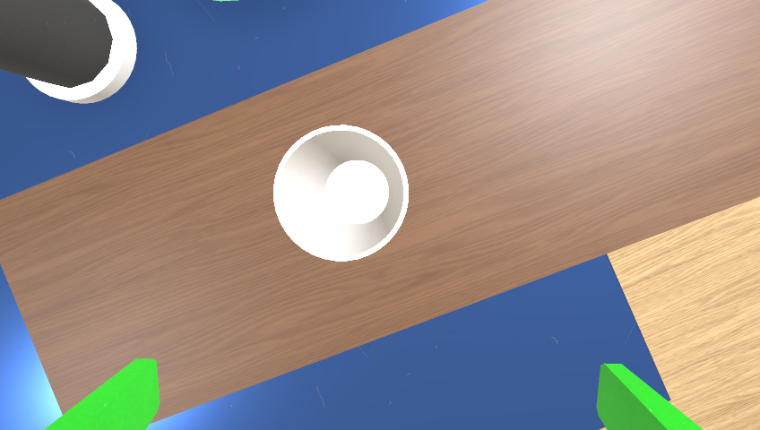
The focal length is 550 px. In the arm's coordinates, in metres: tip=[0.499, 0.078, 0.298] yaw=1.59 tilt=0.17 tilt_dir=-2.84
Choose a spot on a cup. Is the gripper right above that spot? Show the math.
Cup: at (341, 193)
Spot straight below the gripper: (398, 245)
Gap right in the image ≈ -0.046 m
Gap up in the image ≈ 0.042 m
Image right, in the arm's axes = (cos(yaw), sin(yaw)) = (cos(1.59), sin(1.59)) = (-0.019, 1.000)
Image up, in the arm's axes = (-sin(yaw), cos(yaw)) = (-1.000, -0.019)
Move = gap right · image right + gap up · image up = -0.046 · (-0.019, 1.000) + 0.042 · (-1.000, -0.019) = (-0.041, -0.047) m
Goal = tip + move = (0.499, 0.078) + (-0.041, -0.047) = (0.458, 0.031) m
Length of the move = √((-0.041)² + (-0.047)²) = 0.062 m
Lined up (within 0.02 m)? 0.062 ≥ 0.02, so no
